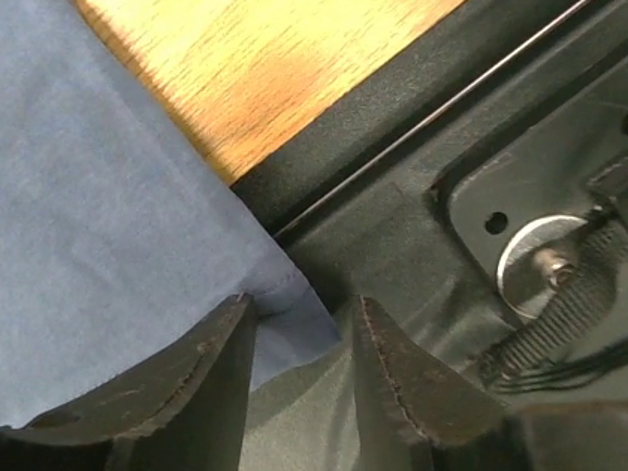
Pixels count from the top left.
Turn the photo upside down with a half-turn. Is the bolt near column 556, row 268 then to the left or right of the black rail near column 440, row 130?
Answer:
left
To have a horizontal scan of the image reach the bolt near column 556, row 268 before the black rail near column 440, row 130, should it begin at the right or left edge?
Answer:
right
